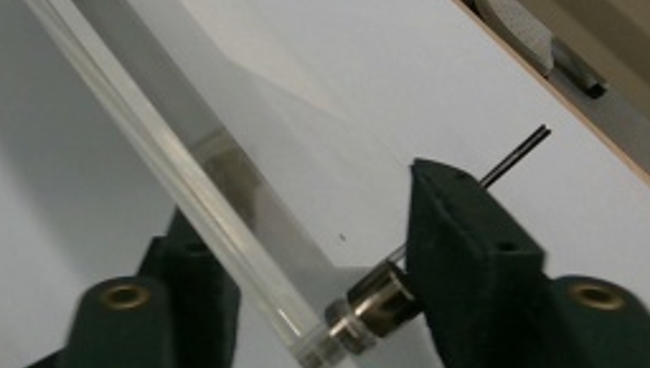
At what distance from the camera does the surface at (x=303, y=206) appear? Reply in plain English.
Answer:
I'd estimate 0.25m.
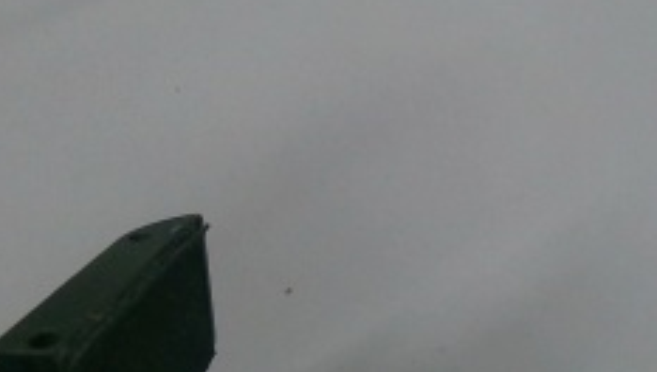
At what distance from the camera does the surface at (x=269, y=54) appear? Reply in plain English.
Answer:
I'd estimate 0.19m.
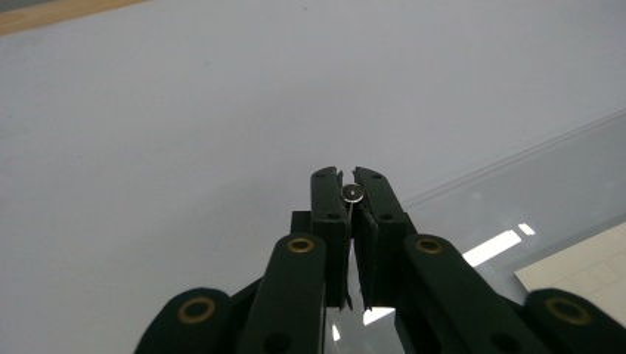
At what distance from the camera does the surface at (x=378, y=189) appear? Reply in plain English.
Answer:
I'd estimate 0.09m.
